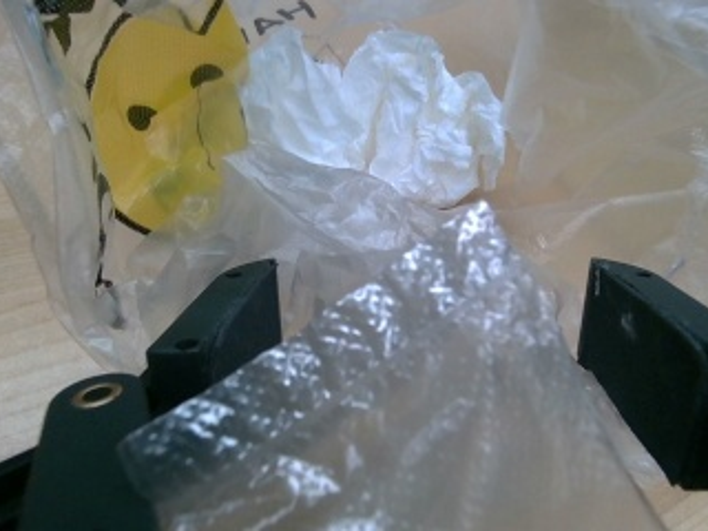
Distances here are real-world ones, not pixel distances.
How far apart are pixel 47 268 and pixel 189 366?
13.4 centimetres

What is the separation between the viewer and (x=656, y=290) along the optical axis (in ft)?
0.268

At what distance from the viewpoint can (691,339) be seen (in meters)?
0.068

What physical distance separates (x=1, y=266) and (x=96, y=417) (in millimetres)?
145

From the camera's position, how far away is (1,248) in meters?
0.177

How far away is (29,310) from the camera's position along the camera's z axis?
164mm

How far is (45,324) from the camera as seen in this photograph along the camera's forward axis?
0.161 metres

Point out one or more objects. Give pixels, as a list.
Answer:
- whiter wad (392, 109)

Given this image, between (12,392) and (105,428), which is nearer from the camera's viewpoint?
(105,428)

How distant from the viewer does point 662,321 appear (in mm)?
74

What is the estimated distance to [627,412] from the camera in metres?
0.083

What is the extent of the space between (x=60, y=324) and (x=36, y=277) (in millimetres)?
24

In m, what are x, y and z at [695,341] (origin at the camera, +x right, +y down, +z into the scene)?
(0.050, 0.011, 0.067)

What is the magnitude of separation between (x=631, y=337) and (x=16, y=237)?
19.8cm

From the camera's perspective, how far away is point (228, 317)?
76 millimetres

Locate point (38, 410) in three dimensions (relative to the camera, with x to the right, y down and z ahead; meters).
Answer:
(-0.092, 0.042, 0.146)
